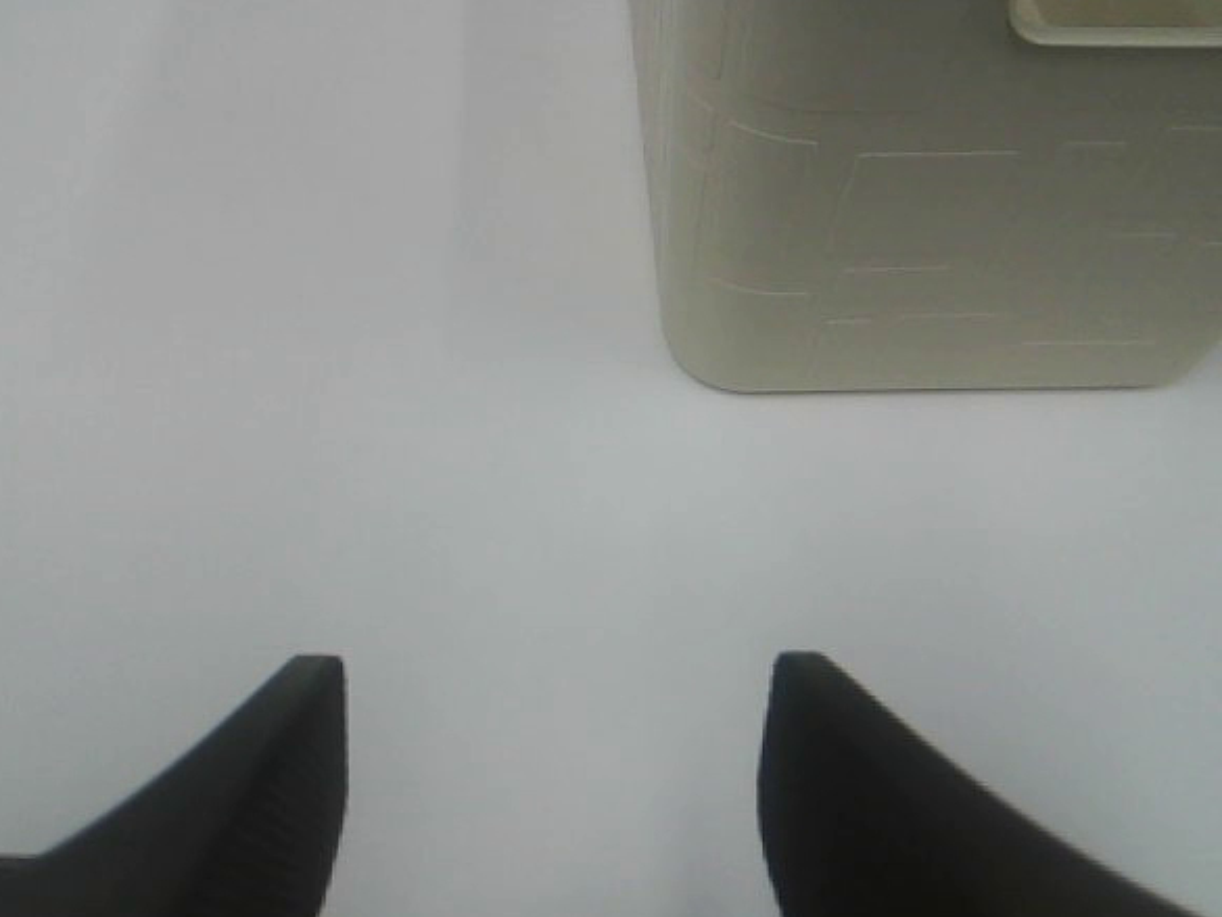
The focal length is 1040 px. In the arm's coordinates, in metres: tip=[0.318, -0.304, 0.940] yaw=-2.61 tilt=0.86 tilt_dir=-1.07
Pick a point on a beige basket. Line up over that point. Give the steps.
Beige basket: pixel (930, 203)
Where the gripper would land: (515, 907)
Error right in the picture ~ 0.119 m
Error up in the picture ~ 0.185 m
Picture right, in the arm's axes = (cos(yaw), sin(yaw)) = (cos(-2.61), sin(-2.61)) = (-0.862, -0.507)
Picture up, in the arm's axes = (-sin(yaw), cos(yaw)) = (0.507, -0.862)
Move = error right * picture right + error up * picture up = 0.119 * (-0.862, -0.507) + 0.185 * (0.507, -0.862) = (-0.009, -0.220) m
New position = tip + move = (0.318, -0.304) + (-0.009, -0.220) = (0.309, -0.524) m
Distance to move = sqrt((-0.009)**2 + (-0.220)**2) = 0.220 m
Lined up to begin with (within 0.02 m)? 0.220 >= 0.02, so no
